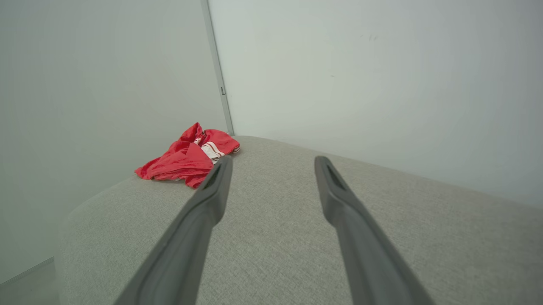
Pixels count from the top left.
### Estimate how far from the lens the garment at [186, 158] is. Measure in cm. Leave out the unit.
41.7

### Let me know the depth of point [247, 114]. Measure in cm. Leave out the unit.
92.6

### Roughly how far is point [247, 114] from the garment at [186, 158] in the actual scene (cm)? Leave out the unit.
54.4

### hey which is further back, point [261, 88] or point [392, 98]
point [261, 88]

